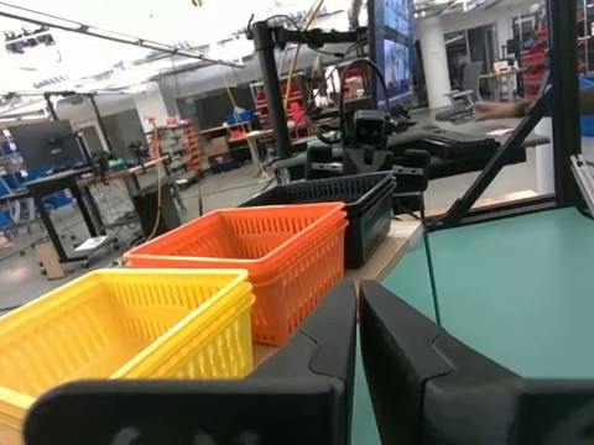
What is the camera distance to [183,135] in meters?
4.738

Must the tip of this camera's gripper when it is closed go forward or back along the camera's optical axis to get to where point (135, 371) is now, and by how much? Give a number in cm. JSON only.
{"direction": "forward", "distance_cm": 6.9}

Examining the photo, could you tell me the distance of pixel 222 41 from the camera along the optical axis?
461.5 centimetres

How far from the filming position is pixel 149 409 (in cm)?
3.6

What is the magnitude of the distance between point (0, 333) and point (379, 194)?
316mm

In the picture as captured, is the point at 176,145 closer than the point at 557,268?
No

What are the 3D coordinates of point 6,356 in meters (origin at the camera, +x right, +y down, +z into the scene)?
(-0.183, 0.085, 0.261)

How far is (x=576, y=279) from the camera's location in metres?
0.437

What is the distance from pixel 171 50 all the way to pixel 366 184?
477.0 centimetres

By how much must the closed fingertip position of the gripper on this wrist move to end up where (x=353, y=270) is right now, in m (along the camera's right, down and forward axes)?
(0.039, 0.026, 0.281)

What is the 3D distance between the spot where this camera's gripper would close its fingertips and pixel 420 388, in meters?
0.051

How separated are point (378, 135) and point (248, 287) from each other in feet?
1.274

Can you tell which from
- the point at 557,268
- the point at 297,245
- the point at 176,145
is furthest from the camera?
the point at 176,145

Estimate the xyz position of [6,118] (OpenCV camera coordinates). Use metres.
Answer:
(-3.035, -1.096, 4.355)

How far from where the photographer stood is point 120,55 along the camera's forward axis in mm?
4478

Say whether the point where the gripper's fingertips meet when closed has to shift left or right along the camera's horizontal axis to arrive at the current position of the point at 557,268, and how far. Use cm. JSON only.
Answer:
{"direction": "right", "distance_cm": 29.9}

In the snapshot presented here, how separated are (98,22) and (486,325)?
16.620 ft

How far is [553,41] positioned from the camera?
63.3 centimetres

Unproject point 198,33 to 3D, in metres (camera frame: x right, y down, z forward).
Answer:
(-1.098, -2.119, 4.568)

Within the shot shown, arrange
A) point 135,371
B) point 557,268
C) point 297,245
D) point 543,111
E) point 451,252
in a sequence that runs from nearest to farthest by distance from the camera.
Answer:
point 135,371 → point 297,245 → point 557,268 → point 451,252 → point 543,111

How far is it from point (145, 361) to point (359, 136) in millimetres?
449

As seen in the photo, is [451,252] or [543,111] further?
[543,111]

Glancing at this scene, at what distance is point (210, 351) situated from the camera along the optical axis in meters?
0.218

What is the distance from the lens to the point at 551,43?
0.636 meters

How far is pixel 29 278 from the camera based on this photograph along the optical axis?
3339mm

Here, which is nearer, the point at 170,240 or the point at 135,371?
the point at 135,371

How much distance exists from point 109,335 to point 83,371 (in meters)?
0.029
